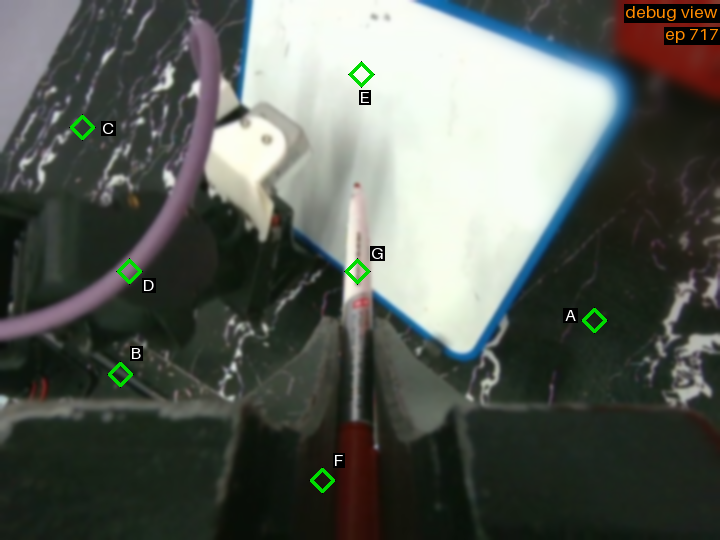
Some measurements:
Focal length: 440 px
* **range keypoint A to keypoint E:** 24.8 cm
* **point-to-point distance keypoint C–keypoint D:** 52.4 cm
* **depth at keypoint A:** 32.9 cm
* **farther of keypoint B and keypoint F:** keypoint B
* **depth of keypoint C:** 57.5 cm
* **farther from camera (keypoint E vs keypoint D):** keypoint E
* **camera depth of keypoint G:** 16.2 cm
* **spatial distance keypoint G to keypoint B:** 41.3 cm
